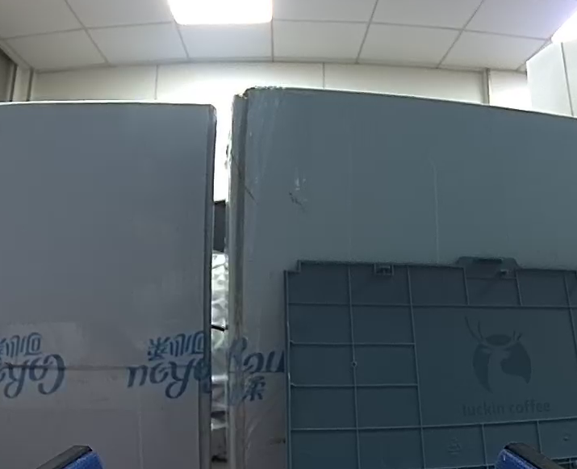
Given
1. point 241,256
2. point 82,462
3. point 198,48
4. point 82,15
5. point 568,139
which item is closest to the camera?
point 82,462

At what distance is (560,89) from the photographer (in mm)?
401

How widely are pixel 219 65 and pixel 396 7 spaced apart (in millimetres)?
1350

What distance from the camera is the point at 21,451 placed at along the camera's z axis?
0.28 m

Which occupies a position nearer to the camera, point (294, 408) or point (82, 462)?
point (82, 462)

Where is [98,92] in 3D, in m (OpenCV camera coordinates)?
(-1.330, -1.019, 4.028)

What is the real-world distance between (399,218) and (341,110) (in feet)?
0.20

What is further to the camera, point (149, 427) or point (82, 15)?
point (82, 15)

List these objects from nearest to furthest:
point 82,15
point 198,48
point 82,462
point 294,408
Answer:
point 82,462 < point 294,408 < point 82,15 < point 198,48

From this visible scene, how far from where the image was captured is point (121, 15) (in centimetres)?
338.8

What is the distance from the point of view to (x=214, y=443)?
288 millimetres

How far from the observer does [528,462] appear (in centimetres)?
11.5

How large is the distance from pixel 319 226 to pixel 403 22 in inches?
137.94

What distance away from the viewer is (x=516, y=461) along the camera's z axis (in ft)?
0.39

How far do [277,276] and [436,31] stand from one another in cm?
365.9

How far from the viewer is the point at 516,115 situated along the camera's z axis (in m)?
0.30

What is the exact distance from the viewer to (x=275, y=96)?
290mm

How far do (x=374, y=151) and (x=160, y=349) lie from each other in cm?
14.3

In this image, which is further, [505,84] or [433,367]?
[505,84]

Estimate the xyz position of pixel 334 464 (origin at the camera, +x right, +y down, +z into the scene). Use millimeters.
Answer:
(19, 95, 236)

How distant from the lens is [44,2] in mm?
3125

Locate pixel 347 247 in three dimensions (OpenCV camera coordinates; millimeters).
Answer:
(28, 6, 283)

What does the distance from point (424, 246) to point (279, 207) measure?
2.85 inches
